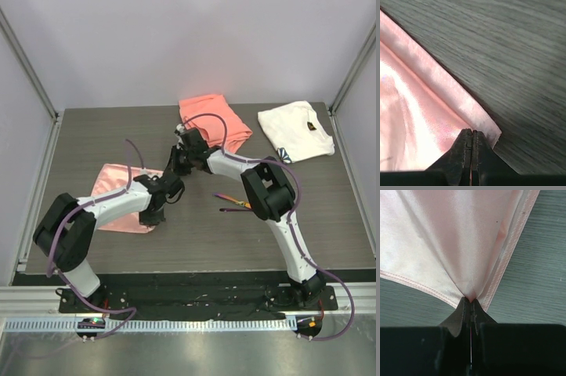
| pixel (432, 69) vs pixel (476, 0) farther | pixel (432, 69) |
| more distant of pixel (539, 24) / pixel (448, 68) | pixel (448, 68) |
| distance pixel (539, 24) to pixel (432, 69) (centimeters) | 7.9 |
